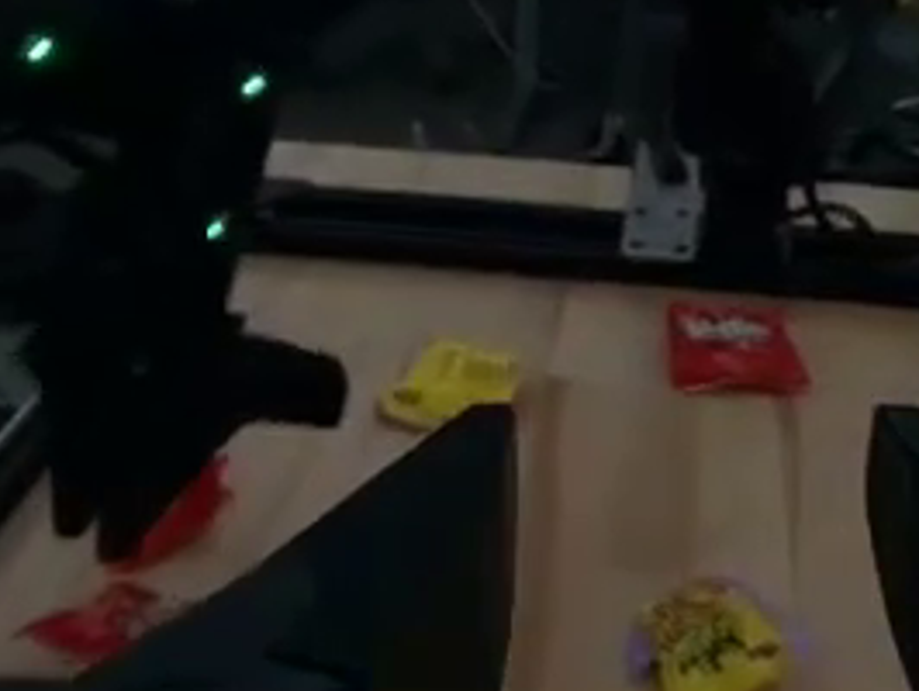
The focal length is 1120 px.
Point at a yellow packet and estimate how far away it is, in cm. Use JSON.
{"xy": [461, 378], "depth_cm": 65.4}
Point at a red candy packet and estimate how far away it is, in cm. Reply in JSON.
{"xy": [122, 602], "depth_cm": 48.0}
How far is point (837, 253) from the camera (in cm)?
79.0
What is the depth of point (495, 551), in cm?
8.9
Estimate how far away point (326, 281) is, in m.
0.762
